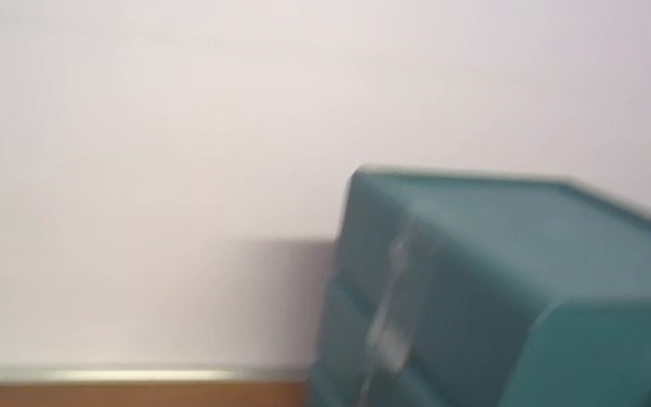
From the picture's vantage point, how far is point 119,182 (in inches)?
18.61

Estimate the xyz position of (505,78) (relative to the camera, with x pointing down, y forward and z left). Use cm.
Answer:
(-9.8, 56.1, -15.6)

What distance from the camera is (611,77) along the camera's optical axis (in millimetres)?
594

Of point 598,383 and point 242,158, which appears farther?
point 242,158

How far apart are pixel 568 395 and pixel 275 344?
36.1 cm

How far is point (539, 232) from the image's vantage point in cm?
32.8

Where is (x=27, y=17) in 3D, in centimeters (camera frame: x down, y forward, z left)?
(-13.6, 41.7, 23.5)

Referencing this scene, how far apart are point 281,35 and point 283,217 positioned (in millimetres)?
151

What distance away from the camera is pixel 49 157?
44.6 cm

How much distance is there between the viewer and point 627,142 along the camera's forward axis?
2.046 ft

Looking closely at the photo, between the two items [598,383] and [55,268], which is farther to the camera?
[55,268]

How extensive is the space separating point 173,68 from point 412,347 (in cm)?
29.9

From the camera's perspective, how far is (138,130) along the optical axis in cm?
46.7

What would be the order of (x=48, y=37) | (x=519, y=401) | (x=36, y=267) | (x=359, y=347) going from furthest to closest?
(x=36, y=267)
(x=48, y=37)
(x=359, y=347)
(x=519, y=401)

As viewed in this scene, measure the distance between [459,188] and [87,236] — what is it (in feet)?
1.068

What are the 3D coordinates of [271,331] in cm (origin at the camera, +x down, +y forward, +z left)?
(13.2, 56.9, 6.0)

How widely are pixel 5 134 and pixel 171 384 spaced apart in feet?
0.854

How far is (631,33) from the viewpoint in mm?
586

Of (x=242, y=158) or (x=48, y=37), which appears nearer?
(x=48, y=37)

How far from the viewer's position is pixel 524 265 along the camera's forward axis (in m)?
0.272

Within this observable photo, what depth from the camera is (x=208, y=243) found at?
519 millimetres

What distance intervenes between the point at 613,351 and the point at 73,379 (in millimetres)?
428

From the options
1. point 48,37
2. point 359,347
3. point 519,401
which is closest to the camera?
point 519,401
